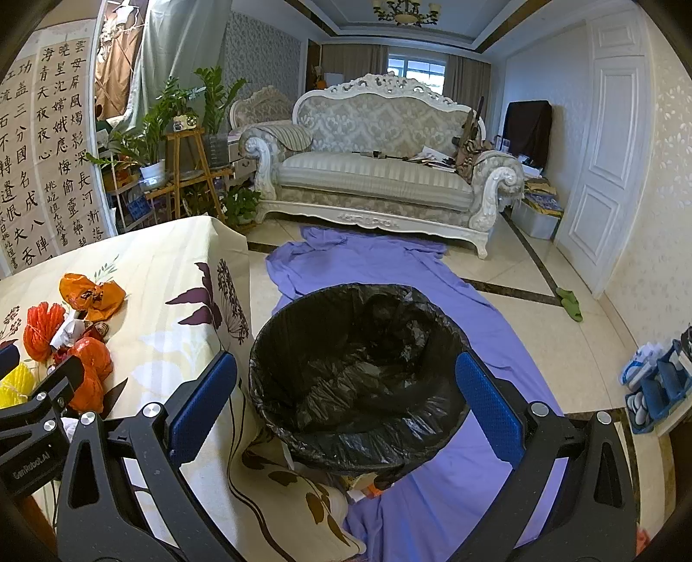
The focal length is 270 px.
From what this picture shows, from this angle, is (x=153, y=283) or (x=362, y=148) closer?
(x=153, y=283)

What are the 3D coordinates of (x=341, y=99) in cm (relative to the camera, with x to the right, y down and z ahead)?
(-4.9, -152.5, 189.7)

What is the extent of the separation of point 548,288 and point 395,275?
1097 millimetres

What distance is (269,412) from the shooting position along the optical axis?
9.34 inches

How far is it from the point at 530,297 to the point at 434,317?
1.364 meters

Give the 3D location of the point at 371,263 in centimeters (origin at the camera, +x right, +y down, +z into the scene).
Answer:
(13.5, -9.0, 146.5)

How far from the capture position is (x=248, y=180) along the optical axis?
8.725 feet

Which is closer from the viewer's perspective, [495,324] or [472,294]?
[495,324]

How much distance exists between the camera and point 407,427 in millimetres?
246

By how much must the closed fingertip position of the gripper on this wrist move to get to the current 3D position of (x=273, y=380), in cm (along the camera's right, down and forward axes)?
(-9.2, 8.9, 17.6)

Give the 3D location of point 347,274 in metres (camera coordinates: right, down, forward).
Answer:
(0.004, -0.024, 1.370)

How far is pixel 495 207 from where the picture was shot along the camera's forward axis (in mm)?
1439

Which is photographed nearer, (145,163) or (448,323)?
(448,323)

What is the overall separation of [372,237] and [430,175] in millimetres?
537

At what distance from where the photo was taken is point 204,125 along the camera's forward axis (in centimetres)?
116.1

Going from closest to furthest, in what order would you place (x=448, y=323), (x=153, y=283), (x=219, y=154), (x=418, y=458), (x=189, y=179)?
(x=418, y=458), (x=153, y=283), (x=448, y=323), (x=189, y=179), (x=219, y=154)

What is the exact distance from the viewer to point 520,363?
91.7cm

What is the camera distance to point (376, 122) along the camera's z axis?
1868 millimetres

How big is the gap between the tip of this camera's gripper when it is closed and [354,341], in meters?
0.309

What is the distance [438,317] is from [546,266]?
1.913m

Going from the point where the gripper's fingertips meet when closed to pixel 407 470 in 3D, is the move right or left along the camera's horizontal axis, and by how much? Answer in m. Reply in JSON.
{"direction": "right", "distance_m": 0.053}

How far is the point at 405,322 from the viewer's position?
396mm

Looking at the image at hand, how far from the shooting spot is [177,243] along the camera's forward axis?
35.6 cm

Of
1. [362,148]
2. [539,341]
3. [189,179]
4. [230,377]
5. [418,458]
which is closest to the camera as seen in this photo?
[230,377]

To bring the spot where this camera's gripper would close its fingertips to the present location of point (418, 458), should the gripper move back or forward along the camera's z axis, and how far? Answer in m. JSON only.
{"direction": "forward", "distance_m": 0.067}

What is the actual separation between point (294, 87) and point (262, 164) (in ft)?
10.974

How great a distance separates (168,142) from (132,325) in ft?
4.642
